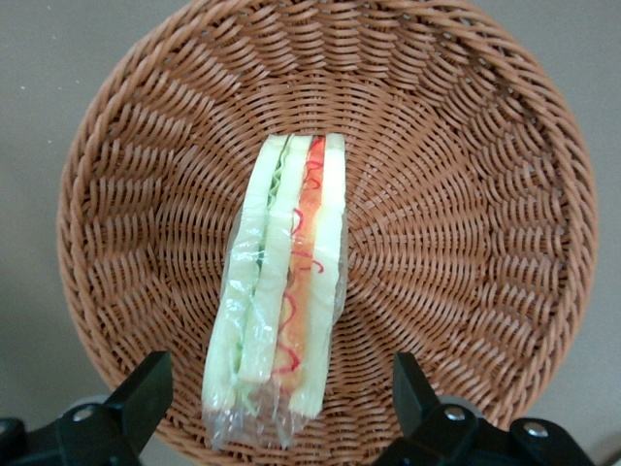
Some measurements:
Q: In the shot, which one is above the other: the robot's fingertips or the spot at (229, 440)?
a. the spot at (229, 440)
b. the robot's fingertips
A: b
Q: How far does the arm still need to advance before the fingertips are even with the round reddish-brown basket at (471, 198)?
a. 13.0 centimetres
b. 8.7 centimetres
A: b
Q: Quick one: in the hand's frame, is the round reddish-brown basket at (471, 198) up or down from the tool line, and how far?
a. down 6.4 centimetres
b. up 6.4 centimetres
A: b
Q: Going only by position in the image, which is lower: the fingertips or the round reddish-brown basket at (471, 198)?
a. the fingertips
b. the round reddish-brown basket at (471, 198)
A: a
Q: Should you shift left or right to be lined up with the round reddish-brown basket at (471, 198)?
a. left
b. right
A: b
